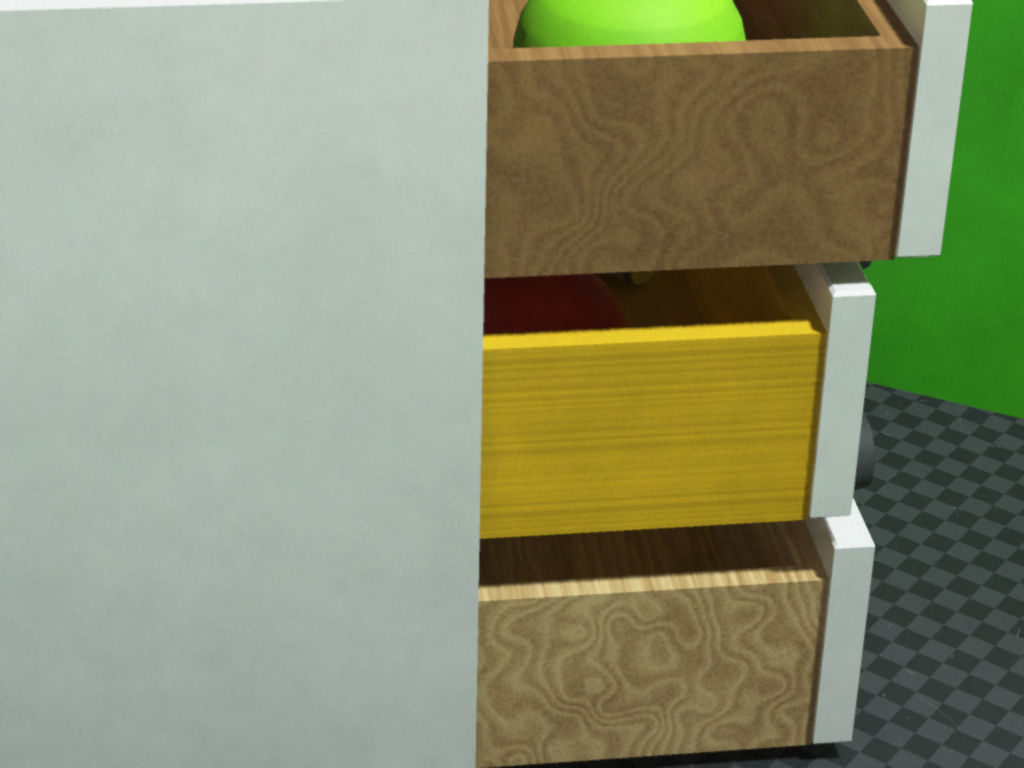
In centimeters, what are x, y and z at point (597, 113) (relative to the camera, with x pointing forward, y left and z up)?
(61.9, -2.2, 6.9)

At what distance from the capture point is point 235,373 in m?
0.631

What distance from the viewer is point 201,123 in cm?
59.3

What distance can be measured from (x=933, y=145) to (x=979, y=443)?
11.31 inches

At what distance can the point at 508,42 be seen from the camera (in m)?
0.767

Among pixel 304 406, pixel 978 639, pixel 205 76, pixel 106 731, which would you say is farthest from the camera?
pixel 978 639

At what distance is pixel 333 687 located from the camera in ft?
2.258

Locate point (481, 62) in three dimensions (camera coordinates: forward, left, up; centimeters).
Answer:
(59.4, 0.8, 7.9)

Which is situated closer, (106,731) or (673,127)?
(673,127)

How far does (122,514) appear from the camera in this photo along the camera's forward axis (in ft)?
2.128

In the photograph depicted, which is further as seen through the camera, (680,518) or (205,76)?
(680,518)

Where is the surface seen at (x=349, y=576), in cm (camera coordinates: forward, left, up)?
(66.9, 4.5, -5.3)

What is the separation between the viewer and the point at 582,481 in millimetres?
677

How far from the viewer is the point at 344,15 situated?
0.583m

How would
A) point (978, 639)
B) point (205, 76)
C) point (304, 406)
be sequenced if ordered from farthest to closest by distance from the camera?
point (978, 639) → point (304, 406) → point (205, 76)

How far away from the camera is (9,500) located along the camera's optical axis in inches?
25.26

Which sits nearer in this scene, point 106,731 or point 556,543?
point 106,731

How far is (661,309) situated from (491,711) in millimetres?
154

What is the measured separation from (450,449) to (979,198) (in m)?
0.308

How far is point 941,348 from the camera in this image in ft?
3.009

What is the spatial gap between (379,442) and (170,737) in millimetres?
114

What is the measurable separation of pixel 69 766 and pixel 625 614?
0.545 feet

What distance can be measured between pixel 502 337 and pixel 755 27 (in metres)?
0.169
